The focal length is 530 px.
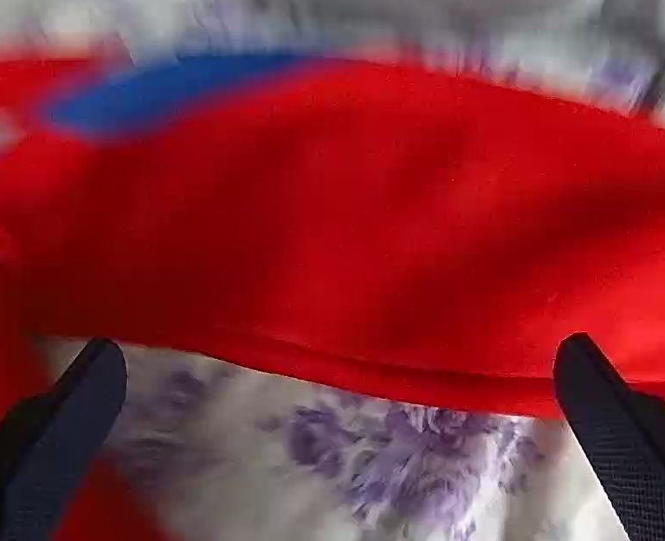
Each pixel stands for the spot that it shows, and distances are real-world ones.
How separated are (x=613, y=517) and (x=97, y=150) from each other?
23.8 cm

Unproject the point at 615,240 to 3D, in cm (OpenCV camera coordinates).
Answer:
(8.6, -0.7, 14.7)

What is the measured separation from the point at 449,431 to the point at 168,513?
8.1 cm

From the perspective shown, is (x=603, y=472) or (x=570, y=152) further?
(x=570, y=152)

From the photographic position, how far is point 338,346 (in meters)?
0.152

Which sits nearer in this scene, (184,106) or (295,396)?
(295,396)

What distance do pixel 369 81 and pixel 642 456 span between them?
18.4 centimetres

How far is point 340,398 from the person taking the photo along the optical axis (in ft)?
0.483

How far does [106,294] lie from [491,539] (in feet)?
0.466

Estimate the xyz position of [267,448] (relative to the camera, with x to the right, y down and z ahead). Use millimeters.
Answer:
(-18, 50, 142)

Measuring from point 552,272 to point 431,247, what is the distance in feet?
0.126

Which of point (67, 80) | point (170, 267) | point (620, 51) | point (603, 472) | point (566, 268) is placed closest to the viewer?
point (603, 472)

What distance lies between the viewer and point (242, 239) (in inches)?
7.01

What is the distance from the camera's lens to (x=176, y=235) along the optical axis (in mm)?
183

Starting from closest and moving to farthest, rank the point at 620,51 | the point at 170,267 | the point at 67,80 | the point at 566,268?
the point at 566,268
the point at 170,267
the point at 620,51
the point at 67,80

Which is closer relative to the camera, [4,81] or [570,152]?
[570,152]

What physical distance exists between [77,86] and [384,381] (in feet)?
0.757

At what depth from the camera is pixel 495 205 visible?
0.553 feet

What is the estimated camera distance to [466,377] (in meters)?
0.141

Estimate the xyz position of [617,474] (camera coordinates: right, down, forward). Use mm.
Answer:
(52, 40, 84)

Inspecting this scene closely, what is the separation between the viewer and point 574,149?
0.578 ft

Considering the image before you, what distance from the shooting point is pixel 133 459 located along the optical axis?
0.475 ft

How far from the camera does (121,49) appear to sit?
29.2 centimetres
